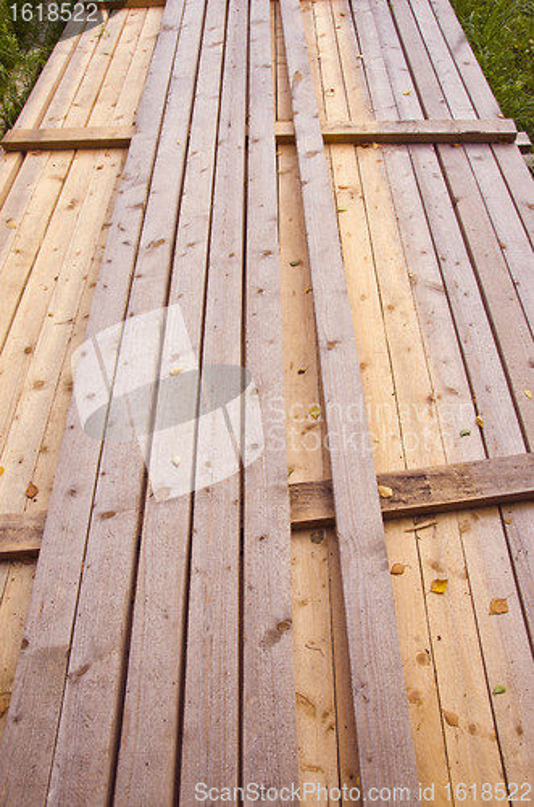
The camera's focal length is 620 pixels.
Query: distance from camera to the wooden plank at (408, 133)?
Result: 2355mm
